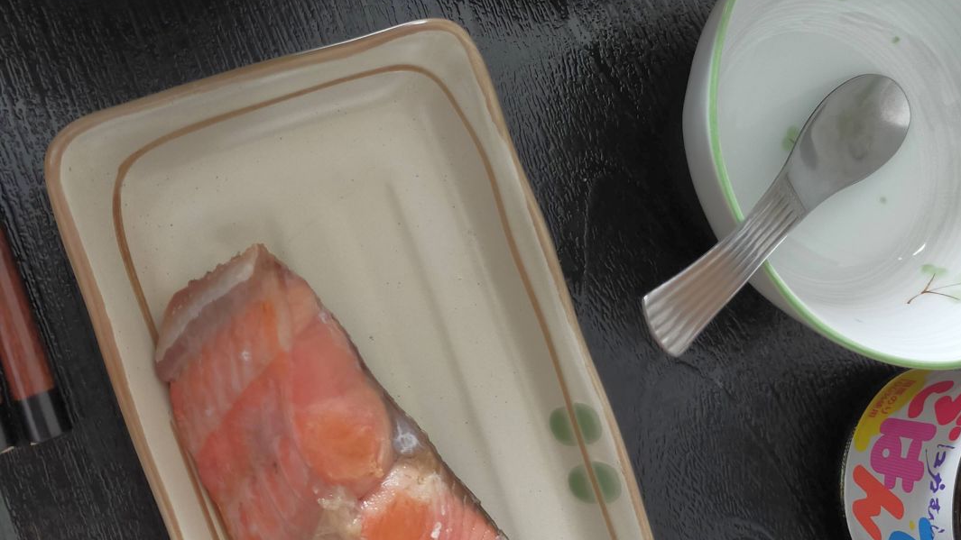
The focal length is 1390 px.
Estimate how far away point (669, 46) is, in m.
0.338
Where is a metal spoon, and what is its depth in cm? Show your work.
Position in the image: (784, 203)
Edge pixels: (654, 338), (897, 85)
Size in pixels = √((897 - 654)² + (338 - 85)²) = 351 px
Real size ≈ 8.1 cm
Depth = focal length × real size / size in pixels = 1390 × 8.1 / 351 = 32.1 cm
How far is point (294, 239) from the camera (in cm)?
31.3
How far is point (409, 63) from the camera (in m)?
0.317
